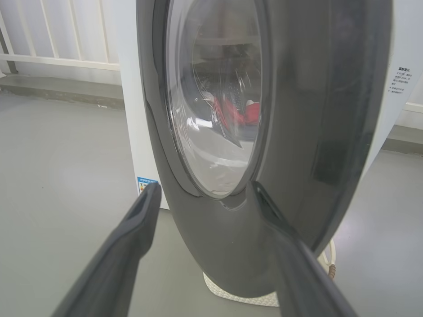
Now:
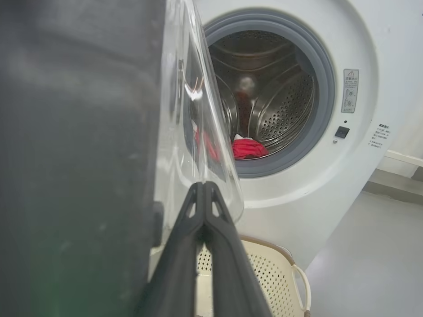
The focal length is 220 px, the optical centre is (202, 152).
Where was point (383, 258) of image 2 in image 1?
[416, 216]
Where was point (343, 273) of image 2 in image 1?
[372, 233]
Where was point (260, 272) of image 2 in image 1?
hidden
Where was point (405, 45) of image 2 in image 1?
out of view
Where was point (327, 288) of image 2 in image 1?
[356, 248]
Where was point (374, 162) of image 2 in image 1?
[396, 110]
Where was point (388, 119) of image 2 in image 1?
[408, 60]
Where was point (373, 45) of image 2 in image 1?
out of view
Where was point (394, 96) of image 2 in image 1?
[413, 34]
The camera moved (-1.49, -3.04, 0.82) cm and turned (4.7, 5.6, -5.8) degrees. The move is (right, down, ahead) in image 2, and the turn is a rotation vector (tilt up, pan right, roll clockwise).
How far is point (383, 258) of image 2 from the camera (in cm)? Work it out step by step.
In image 1: (416, 216)
Lens distortion: too large to triangulate
Depth ~ 77.7 cm
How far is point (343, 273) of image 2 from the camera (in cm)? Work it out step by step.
In image 1: (372, 233)
Lens distortion: too large to triangulate
Depth ~ 68.8 cm
